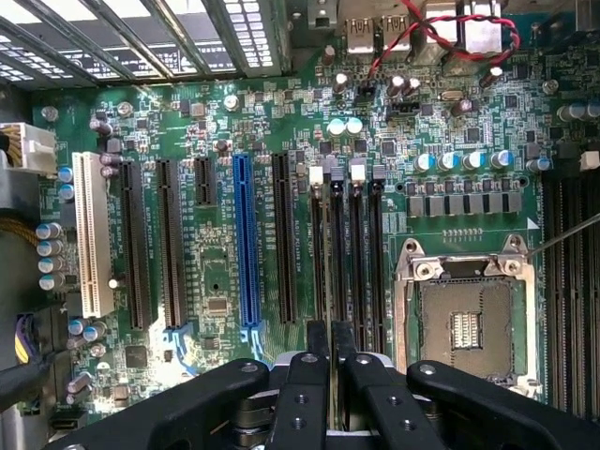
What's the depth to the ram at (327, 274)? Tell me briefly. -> Depth: 20.1 centimeters.
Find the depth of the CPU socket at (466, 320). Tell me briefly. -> Depth: 20.1 centimeters.
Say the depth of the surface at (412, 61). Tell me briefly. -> 19.4 centimeters, roughly.
